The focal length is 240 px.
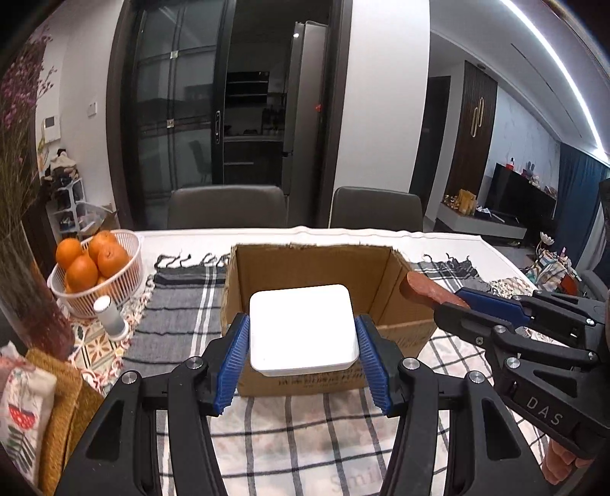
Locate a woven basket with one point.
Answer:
(61, 401)

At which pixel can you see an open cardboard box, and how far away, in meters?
(381, 267), 0.349 meters

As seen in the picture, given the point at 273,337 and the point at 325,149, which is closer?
the point at 273,337

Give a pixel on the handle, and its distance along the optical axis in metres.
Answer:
(423, 292), 0.131 metres

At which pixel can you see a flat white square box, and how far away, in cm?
[302,328], 11.2 cm

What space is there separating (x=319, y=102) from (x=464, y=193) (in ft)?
6.49

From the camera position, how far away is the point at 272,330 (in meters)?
0.11

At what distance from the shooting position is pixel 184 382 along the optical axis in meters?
0.07

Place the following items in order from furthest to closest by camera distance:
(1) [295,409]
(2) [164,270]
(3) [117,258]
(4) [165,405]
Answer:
(2) [164,270]
(3) [117,258]
(1) [295,409]
(4) [165,405]

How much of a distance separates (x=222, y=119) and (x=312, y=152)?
663mm

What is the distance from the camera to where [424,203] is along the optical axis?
286.9cm

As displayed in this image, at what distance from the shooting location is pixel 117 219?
1.30m

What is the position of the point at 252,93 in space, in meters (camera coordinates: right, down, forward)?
(-0.704, -2.363, 2.683)

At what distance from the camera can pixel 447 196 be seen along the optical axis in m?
2.41

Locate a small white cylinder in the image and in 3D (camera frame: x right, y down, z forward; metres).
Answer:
(109, 317), at (-0.316, 0.094, 0.279)

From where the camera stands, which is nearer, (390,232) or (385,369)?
(385,369)

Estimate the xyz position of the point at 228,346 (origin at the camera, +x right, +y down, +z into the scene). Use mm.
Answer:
(-31, 36, 90)

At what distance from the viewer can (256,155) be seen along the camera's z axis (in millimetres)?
3048

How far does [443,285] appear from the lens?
508 millimetres

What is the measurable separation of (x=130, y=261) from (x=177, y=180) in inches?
50.38

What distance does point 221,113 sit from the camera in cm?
118.1

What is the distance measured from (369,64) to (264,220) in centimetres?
125.4
